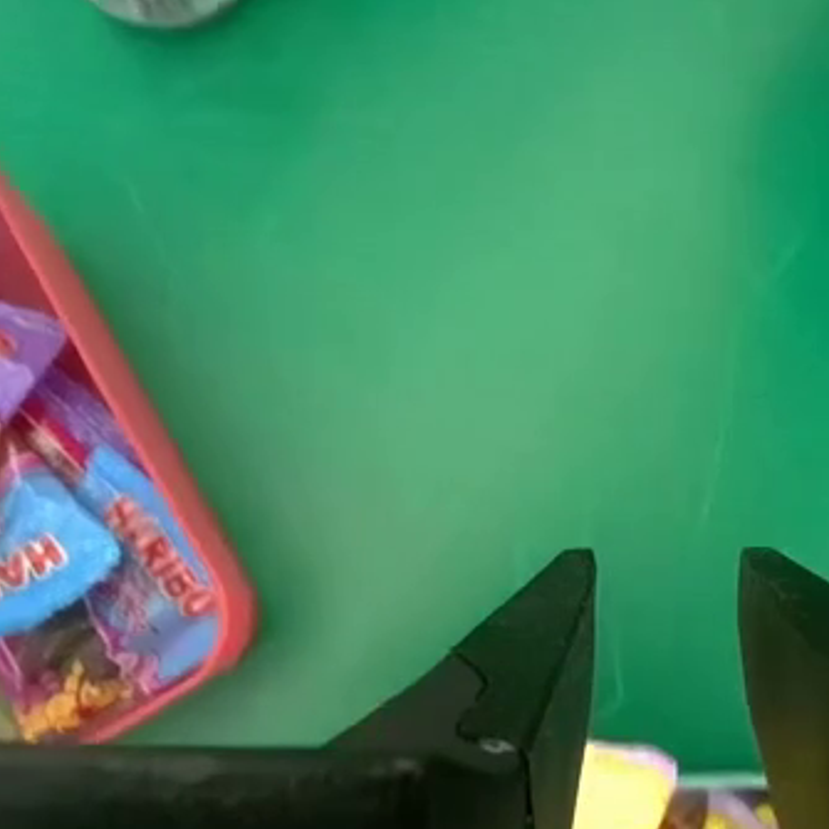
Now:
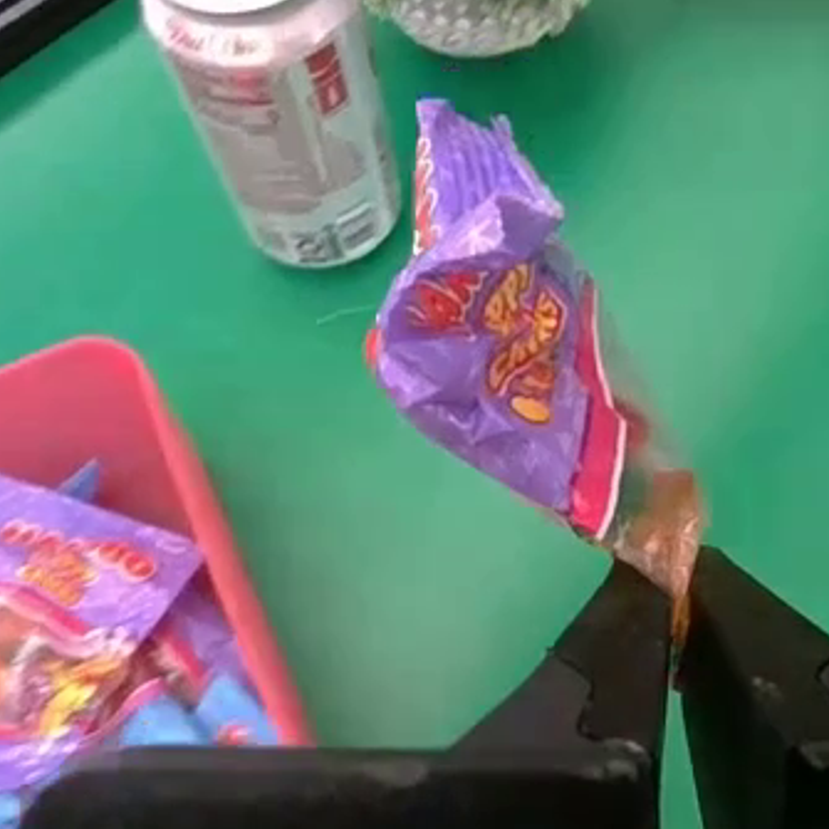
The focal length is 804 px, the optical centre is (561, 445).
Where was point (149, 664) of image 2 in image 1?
[22, 442]
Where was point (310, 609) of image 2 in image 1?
[196, 388]
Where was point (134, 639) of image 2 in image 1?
[0, 416]
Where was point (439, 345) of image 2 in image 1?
moved
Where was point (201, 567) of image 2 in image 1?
[68, 346]
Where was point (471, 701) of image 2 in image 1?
[373, 466]
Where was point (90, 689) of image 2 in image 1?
out of view
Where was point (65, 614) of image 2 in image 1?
out of view
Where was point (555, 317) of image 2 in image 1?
out of view
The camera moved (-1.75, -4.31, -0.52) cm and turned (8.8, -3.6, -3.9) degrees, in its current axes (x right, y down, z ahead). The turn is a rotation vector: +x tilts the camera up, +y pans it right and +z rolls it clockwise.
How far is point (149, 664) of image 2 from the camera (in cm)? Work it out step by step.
Match in image 1: (22, 442)
Lens distortion: small
Corrected for the turn = (22, 442) rotated by (-8.8, 3.6, 3.9) degrees = (86, 530)
Parallax in y = 530 − 664 = -134 px
Pixels from centre = 530 − 445 = 85 px
Depth = (focal length × move down − pixels from centre × move ahead) / parallax = (804 × (-4.31) − 85 × (-0.52)) / (-134) = (-3465.24 − (-44.2)) / (-134) = -3421.04 / (-134) = 25.5 cm
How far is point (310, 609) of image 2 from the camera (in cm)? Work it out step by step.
Match in image 1: (196, 388)
Lens distortion: small
Corrected for the turn = (196, 388) rotated by (-8.8, 3.6, 3.9) degrees = (256, 489)
Parallax in y = 489 − 609 = -120 px
Pixels from centre = 489 − 445 = 44 px
Depth = (focal length × move down − pixels from centre × move ahead) / parallax = (804 × (-4.31) − 44 × (-0.52)) / (-120) = (-3465.24 − (-22.88)) / (-120) = -3442.36 / (-120) = 28.7 cm
